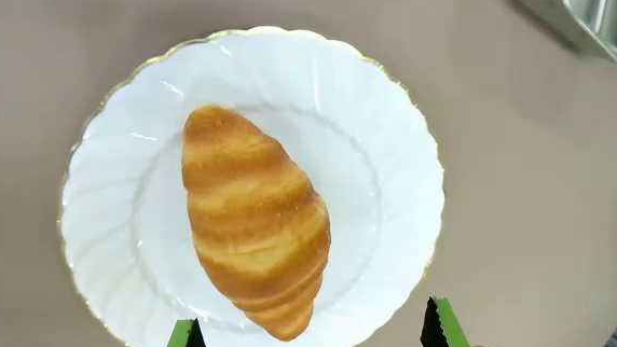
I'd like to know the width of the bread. 6.9 cm
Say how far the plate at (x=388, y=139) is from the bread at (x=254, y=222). 9.0 cm
